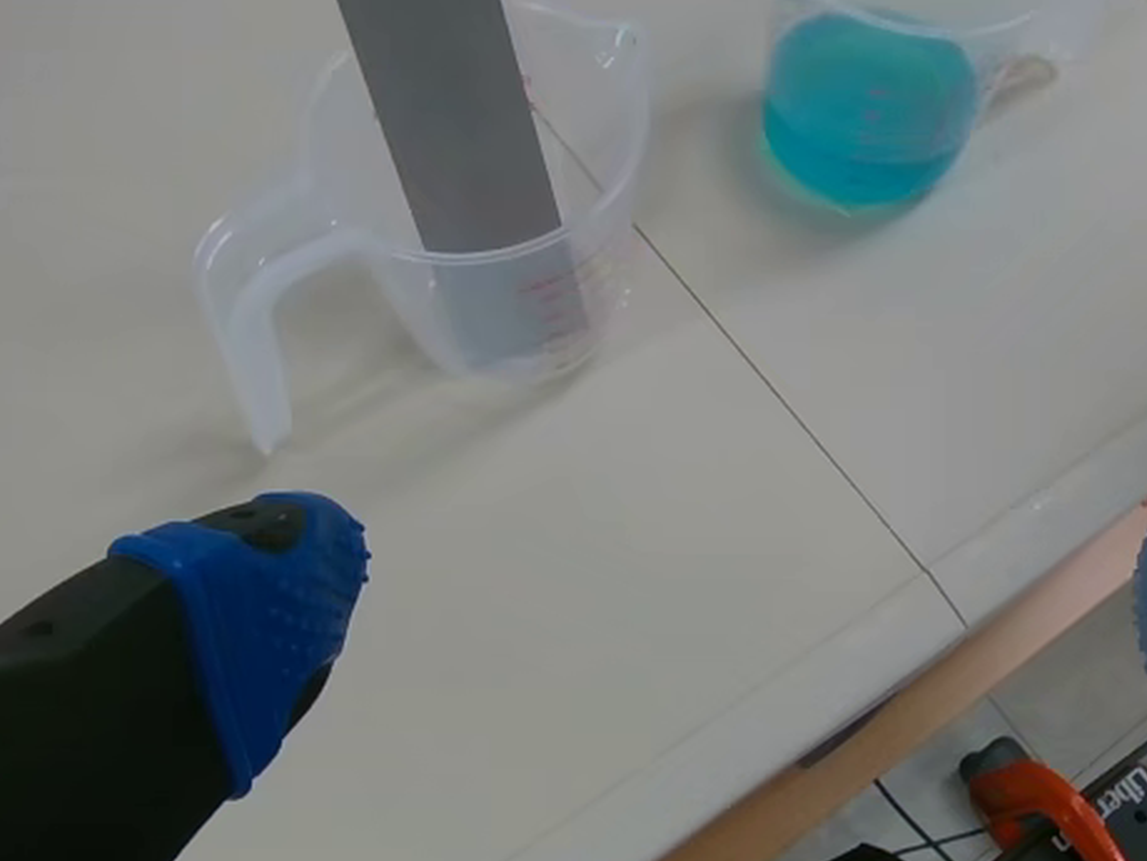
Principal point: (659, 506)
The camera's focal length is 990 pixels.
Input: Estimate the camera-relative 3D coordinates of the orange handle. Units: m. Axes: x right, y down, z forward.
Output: [0.181, 0.138, 0.482]
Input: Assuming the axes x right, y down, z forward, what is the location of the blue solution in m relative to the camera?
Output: [0.069, -0.130, 0.320]
